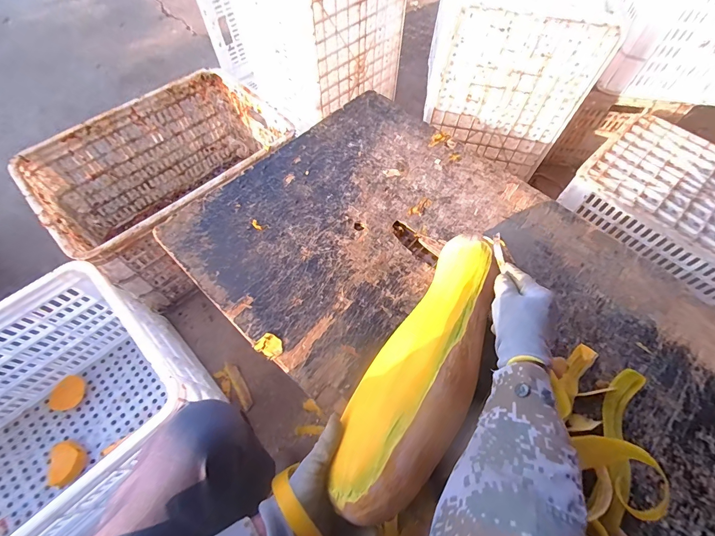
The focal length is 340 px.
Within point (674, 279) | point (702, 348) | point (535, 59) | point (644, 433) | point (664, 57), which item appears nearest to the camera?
point (644, 433)

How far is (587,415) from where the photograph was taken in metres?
0.51

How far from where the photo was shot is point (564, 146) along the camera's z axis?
1.10 m

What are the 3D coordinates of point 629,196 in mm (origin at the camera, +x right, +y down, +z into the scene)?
(585, -153, 722)

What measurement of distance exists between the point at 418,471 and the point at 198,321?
0.70 m

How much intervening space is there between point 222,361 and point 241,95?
0.68m

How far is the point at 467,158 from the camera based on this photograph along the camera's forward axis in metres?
0.75

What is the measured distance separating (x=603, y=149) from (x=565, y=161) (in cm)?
35.7

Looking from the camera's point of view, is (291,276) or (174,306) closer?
(291,276)

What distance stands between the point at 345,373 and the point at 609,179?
0.72 m

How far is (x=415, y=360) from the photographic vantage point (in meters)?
0.41

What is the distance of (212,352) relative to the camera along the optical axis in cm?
85.0

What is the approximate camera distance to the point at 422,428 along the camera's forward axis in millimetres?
377

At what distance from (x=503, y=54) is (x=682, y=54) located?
480 millimetres

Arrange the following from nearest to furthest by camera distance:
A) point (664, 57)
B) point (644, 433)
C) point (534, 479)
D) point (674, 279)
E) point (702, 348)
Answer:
point (534, 479)
point (644, 433)
point (702, 348)
point (674, 279)
point (664, 57)

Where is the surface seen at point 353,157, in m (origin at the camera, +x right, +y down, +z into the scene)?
(-0.010, -0.245, 0.749)

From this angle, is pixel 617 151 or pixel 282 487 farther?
pixel 617 151

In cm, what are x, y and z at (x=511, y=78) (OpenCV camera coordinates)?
(36.1, -44.5, 78.9)

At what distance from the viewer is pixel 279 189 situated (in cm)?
69.8

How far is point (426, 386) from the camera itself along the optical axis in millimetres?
391

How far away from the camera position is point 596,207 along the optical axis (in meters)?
0.77

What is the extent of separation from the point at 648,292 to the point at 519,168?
521 mm
